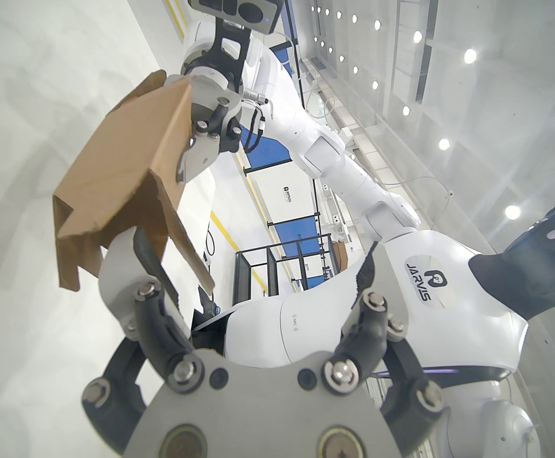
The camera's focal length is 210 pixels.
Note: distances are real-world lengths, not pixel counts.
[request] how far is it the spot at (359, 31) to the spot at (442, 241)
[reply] 624.5 centimetres
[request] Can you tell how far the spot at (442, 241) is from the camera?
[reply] 39.9 centimetres
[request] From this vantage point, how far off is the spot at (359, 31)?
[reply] 431.7 centimetres
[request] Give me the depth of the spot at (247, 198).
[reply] 336.5 centimetres
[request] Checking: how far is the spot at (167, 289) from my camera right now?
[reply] 9.0 centimetres
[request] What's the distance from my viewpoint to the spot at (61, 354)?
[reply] 19.1 centimetres
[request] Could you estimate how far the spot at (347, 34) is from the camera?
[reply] 473.5 centimetres
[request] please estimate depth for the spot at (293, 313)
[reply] 51.8 centimetres
